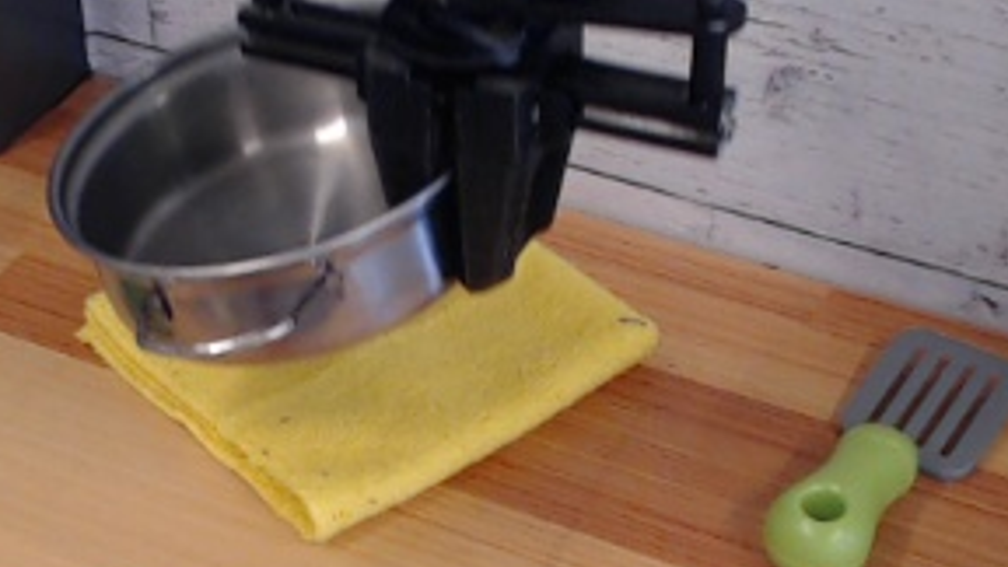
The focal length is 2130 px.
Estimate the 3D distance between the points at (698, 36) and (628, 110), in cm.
2.3
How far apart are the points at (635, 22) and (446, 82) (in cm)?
4.5
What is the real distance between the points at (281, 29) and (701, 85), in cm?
8.6
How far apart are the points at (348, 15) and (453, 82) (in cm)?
2.6
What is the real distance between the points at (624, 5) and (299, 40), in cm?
7.0
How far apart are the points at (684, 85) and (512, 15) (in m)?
0.036
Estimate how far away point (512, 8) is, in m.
0.383
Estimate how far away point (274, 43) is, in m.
0.422
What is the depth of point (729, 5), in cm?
37.9
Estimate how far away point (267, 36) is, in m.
0.422
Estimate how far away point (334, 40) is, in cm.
41.5
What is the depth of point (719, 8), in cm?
37.9
